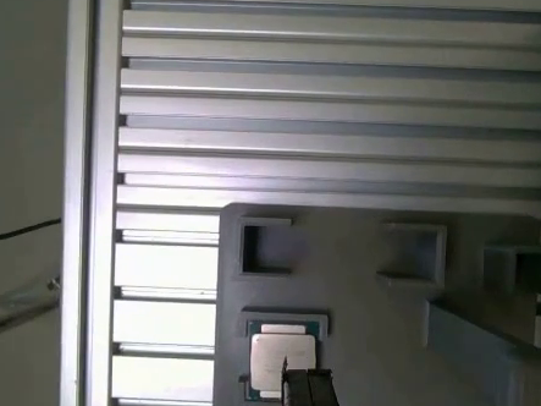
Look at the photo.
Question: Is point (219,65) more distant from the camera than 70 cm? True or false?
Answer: False

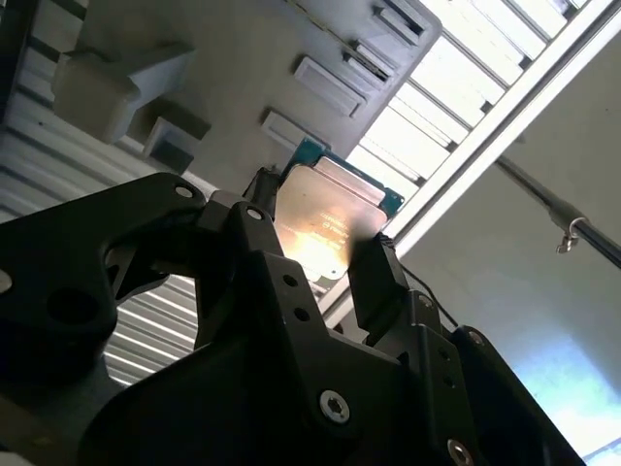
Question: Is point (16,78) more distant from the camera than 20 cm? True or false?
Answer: True

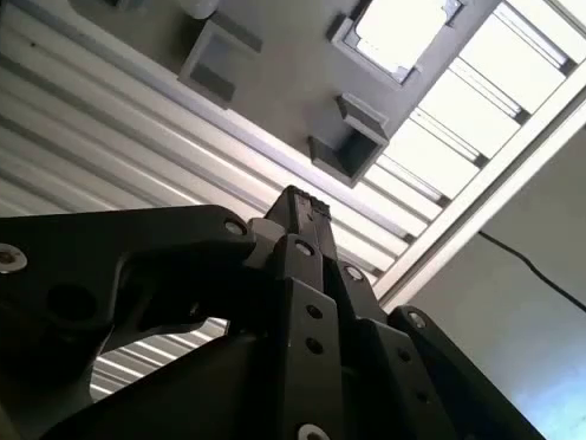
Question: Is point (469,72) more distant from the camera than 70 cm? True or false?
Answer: False

